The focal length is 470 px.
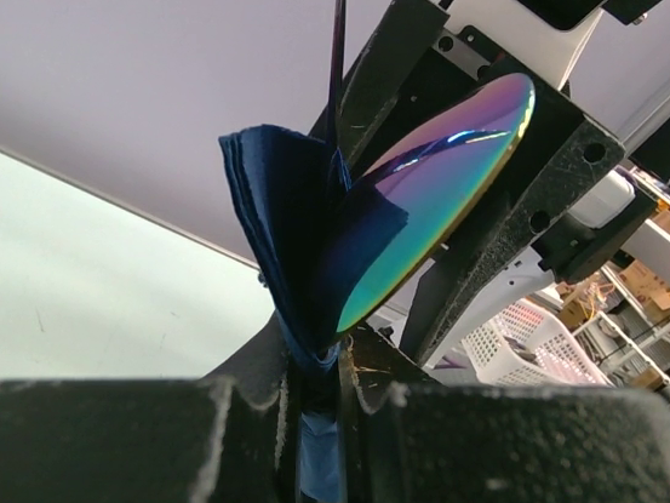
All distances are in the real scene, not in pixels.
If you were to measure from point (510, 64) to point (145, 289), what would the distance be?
0.56 m

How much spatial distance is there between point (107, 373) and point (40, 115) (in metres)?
0.43

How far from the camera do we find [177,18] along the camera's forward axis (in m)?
0.63

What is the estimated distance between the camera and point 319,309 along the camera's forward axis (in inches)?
3.55

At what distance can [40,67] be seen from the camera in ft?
2.14

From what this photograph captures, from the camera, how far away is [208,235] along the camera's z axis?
2.727 feet

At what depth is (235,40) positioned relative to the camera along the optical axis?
25.85 inches

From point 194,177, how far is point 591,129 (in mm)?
679

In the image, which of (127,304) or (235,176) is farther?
(127,304)

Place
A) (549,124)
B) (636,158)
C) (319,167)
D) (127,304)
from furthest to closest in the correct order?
(636,158), (127,304), (549,124), (319,167)

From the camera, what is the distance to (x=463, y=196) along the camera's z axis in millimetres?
83

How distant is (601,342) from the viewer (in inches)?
150.79

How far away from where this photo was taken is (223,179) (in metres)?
0.78

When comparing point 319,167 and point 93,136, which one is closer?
point 319,167

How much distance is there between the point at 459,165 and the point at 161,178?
74.9cm

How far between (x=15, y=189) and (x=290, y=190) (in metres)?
0.68

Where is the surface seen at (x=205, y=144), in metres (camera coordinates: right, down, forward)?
(-0.204, -0.168, 0.738)

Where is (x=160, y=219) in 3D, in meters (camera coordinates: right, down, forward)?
(-0.295, -0.053, 0.793)

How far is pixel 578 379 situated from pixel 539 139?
110.2 cm

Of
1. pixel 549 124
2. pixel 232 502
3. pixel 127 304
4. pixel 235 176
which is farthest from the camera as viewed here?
pixel 127 304

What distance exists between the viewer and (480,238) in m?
0.18

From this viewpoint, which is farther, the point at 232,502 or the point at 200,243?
the point at 200,243

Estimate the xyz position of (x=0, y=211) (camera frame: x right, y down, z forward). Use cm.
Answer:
(-42.2, -5.0, 58.3)
